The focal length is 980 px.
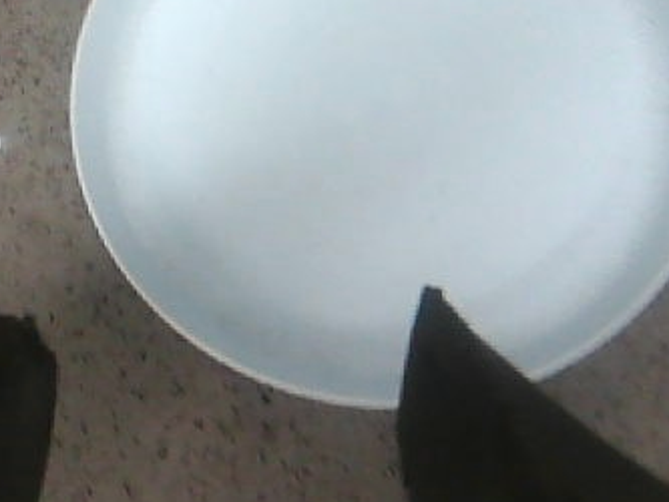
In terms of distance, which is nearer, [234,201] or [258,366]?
[258,366]

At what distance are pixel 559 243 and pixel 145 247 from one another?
118 millimetres

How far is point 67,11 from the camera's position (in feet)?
1.010

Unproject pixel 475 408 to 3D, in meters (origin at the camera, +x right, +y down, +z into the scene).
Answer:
(0.014, 0.016, 0.104)

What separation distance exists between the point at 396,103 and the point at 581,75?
55 mm

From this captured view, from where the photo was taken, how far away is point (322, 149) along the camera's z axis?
0.296 metres

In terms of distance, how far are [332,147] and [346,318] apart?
51 mm

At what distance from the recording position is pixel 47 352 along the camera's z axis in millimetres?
120

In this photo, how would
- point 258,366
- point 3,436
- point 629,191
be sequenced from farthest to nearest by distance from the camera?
point 629,191, point 258,366, point 3,436

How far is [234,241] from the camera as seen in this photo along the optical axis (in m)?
0.290

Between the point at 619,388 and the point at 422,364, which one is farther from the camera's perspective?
the point at 619,388

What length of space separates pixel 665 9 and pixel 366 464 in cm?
15.6

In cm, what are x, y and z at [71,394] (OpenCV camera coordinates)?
(-7.7, 4.2, 28.7)

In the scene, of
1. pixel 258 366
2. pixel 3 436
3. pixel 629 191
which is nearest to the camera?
pixel 3 436

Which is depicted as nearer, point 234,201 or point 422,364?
point 422,364

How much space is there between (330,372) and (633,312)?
8.1cm

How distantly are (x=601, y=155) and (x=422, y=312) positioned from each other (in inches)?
7.37

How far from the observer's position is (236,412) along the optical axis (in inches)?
11.27

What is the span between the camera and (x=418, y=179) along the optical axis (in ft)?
0.965

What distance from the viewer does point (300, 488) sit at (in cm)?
28.3

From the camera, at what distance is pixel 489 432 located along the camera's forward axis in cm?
10.0

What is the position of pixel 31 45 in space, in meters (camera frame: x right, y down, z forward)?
(-0.098, -0.066, 0.306)

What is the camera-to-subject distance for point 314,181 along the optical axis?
29.4cm
